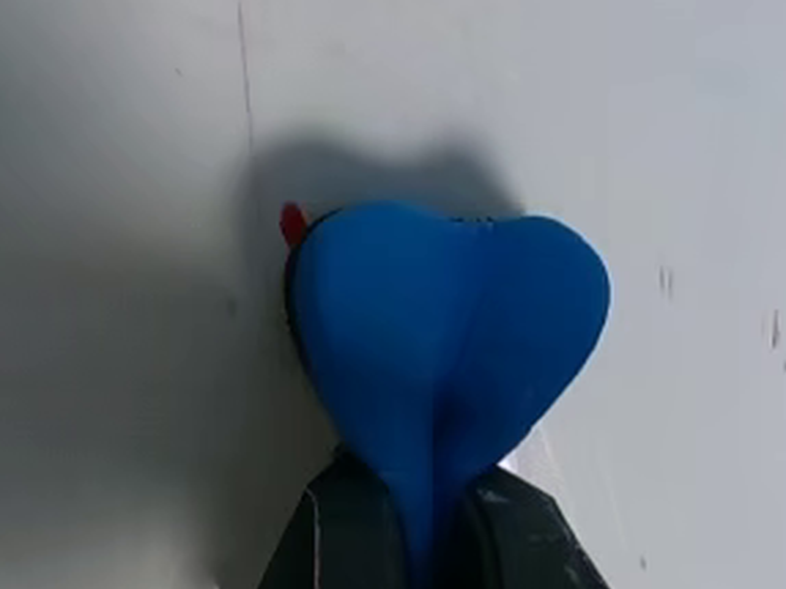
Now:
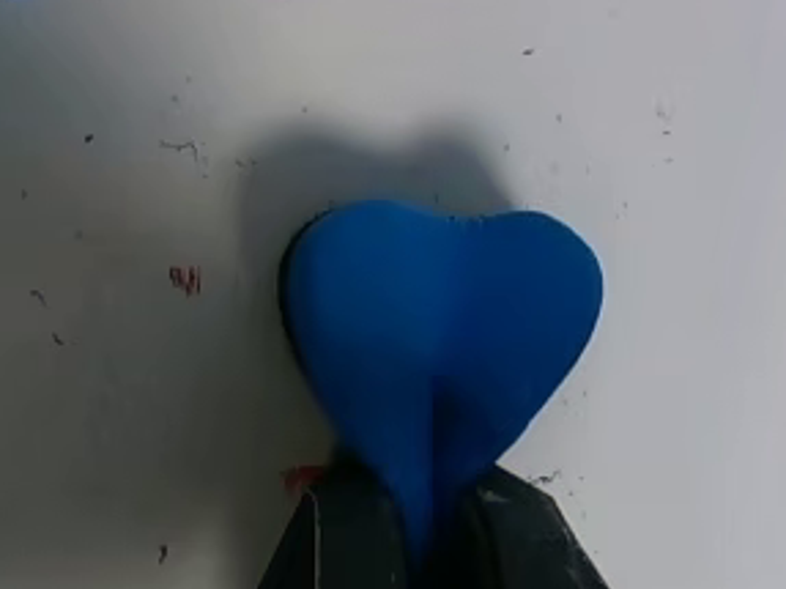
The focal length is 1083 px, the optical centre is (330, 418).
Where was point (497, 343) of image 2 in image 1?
moved
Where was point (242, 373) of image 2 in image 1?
moved
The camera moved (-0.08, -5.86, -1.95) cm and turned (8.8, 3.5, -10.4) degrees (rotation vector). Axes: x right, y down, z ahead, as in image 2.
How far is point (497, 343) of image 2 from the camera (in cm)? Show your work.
Same point in image 1: it moved, so can't triangulate
Estimated depth ≈ 12.1 cm
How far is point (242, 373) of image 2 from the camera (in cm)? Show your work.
Same point in image 1: it moved, so can't triangulate
Estimated depth ≈ 13.3 cm
